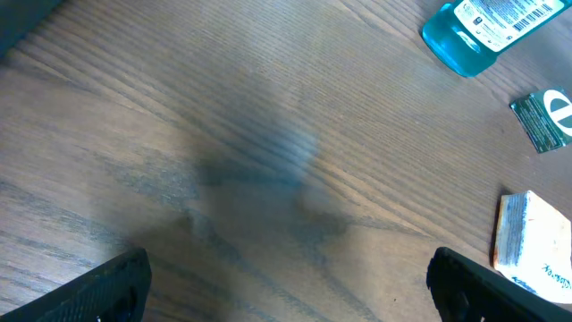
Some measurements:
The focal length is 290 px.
Is the bottle at a distance of less than 16 cm from the tips of the gripper fingers?
no
Horizontal alignment with the small green packet requires moving which way, left or right?
right
Would the small green packet remain out ahead of the end effector after it moves 30 cm forward?
no
